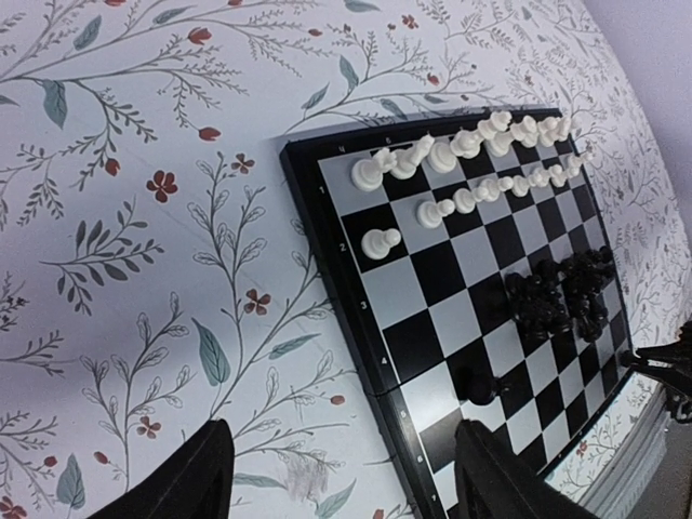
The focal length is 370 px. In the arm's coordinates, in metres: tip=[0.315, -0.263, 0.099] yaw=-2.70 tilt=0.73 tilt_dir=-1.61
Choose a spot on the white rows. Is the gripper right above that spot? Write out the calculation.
White rows: pixel (465, 151)
Going straight down, the gripper lands at: (274, 387)
Offset right in the picture: about 0.115 m
Offset up in the picture: about 0.141 m
Picture right, in the arm's axes = (cos(yaw), sin(yaw)) = (cos(-2.70), sin(-2.70)) = (-0.904, -0.427)
Picture up, in the arm's axes = (-sin(yaw), cos(yaw)) = (0.427, -0.904)
Move = offset right * picture right + offset up * picture up = 0.115 * (-0.904, -0.427) + 0.141 * (0.427, -0.904) = (-0.044, -0.177) m
Goal = tip + move = (0.315, -0.263) + (-0.044, -0.177) = (0.271, -0.440) m
Length of the move = sqrt((-0.044)^2 + (-0.177)^2) = 0.182 m
Lined up (within 0.02 m)? 0.182 >= 0.02, so no
